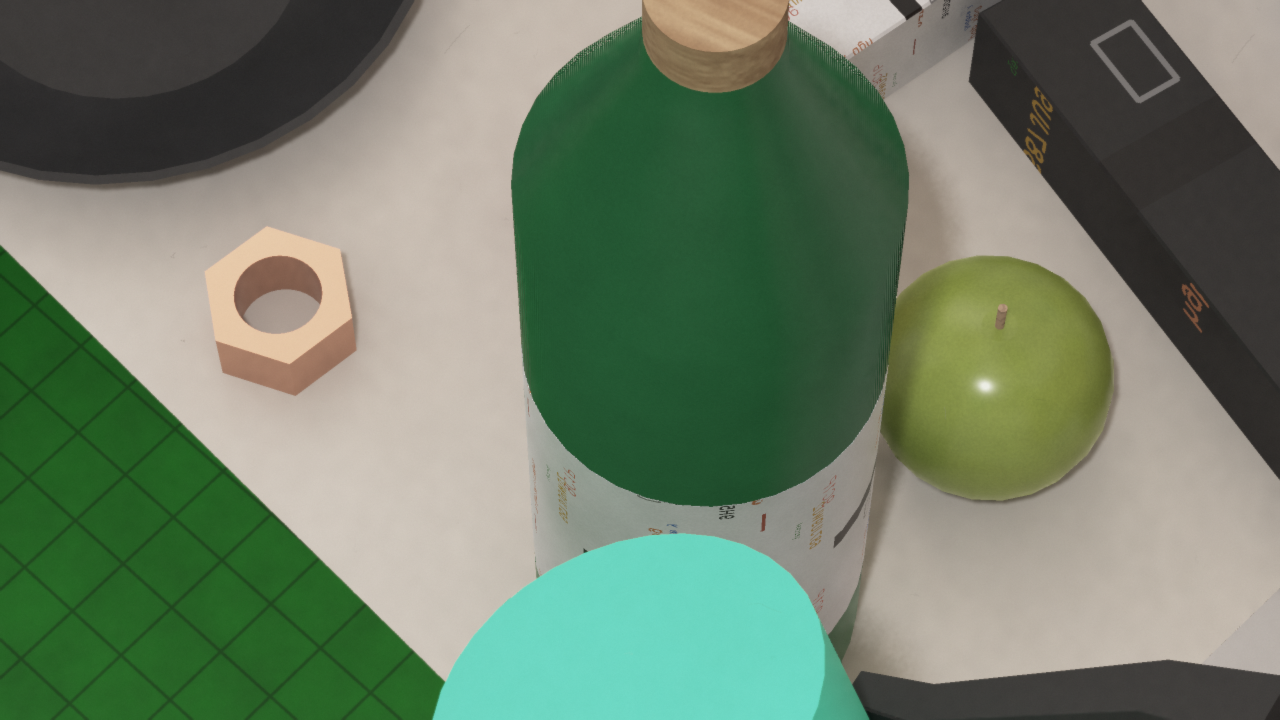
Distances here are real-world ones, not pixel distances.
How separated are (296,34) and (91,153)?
0.073 meters

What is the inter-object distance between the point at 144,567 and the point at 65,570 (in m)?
0.042

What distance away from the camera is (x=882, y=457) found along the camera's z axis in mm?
1066

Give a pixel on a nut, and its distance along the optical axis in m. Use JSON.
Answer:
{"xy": [267, 274], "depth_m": 1.081}

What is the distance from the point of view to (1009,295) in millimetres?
1020

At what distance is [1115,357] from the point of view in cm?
108.0

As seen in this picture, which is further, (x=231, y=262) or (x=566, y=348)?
(x=231, y=262)

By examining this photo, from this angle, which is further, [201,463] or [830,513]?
[201,463]

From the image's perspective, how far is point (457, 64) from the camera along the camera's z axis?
3.688ft

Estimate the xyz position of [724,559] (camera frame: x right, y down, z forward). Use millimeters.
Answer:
(15, 36, 685)

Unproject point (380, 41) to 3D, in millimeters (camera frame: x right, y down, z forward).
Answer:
(-75, -92, 1099)

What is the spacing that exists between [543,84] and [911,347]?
0.163 meters

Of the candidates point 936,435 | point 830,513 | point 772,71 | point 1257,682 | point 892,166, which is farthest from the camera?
point 936,435

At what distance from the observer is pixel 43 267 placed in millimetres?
1094

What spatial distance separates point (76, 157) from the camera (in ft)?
3.568

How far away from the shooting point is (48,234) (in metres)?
1.099

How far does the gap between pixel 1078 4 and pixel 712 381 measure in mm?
298

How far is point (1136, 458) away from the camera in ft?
3.497
